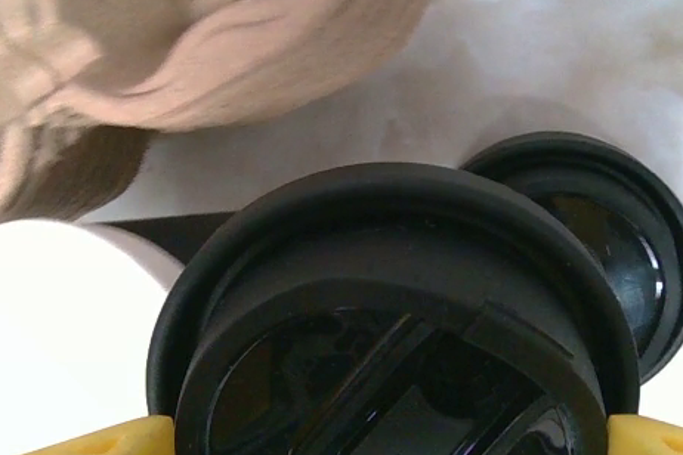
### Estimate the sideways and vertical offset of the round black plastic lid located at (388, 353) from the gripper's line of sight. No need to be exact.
1 millimetre to the left and 18 millimetres up

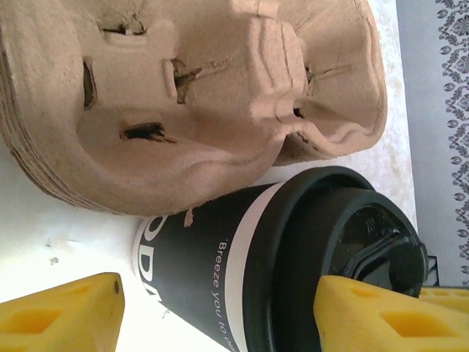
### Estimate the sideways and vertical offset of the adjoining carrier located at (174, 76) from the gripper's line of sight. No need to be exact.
23 millimetres to the left and 42 millimetres up

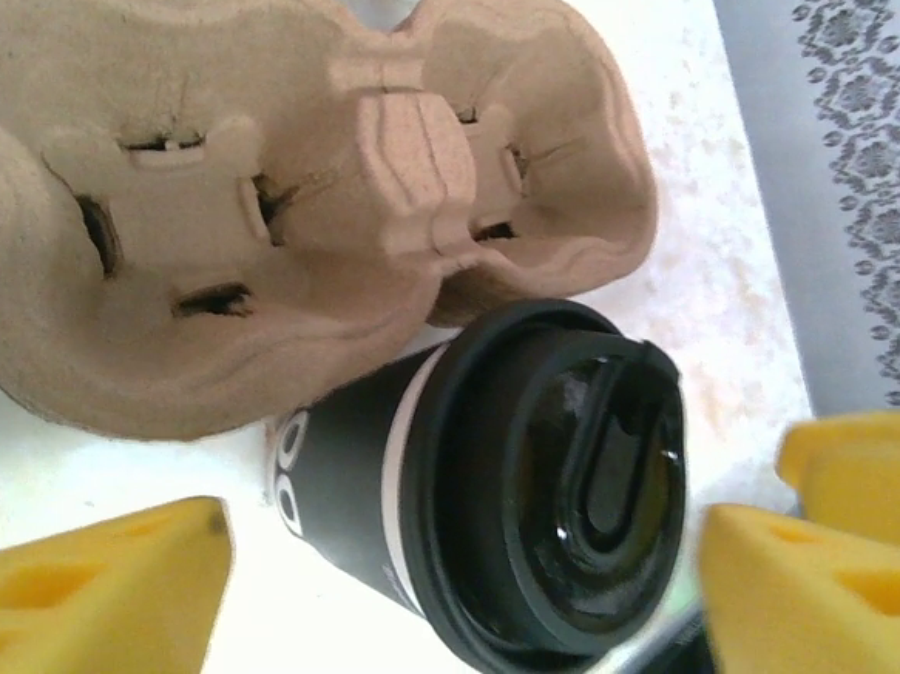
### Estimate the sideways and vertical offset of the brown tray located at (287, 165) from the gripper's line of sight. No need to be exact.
51 millimetres to the left and 33 millimetres up

